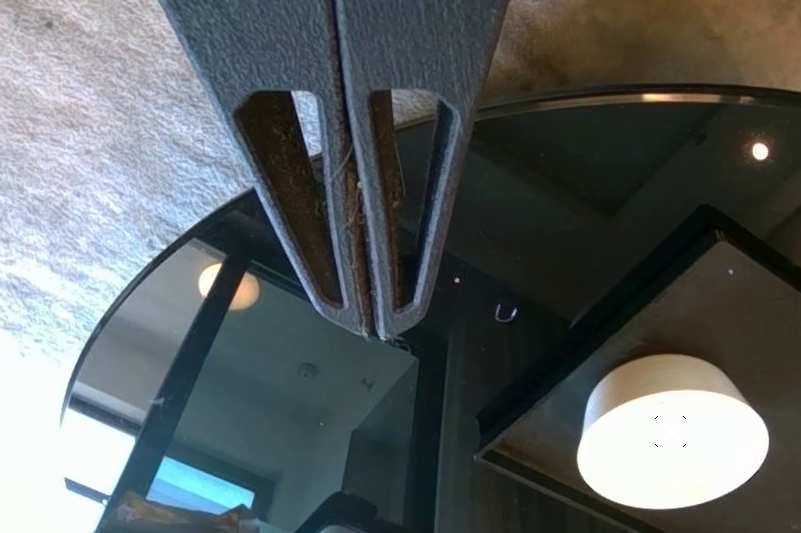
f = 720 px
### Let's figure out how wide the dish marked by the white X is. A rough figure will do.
4 in

